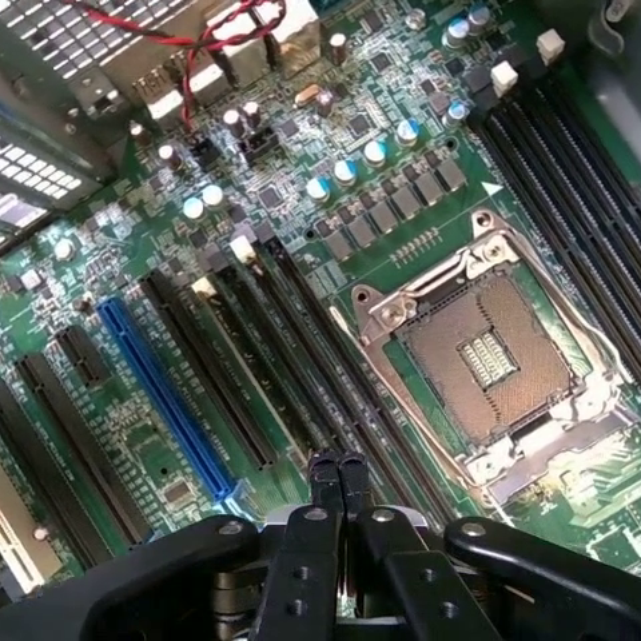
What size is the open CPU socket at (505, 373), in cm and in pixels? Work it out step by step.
Actual size ≈ 8.7 cm
Endpoints: (424, 272), (566, 450)
Apparent size = √((566 − 424)² + (450 − 272)²) = 228 px
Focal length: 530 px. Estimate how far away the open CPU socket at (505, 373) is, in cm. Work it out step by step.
Depth = focal length × actual size / apparent size = 530 × 8.7 / 228 = 20.2 cm
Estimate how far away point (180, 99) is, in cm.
19.9
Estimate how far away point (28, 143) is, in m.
0.162
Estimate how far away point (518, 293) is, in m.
0.205
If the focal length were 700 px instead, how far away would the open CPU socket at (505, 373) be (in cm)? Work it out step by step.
Depth = focal length × actual size / apparent size = 700 × 8.7 / 228 = 26.7 cm
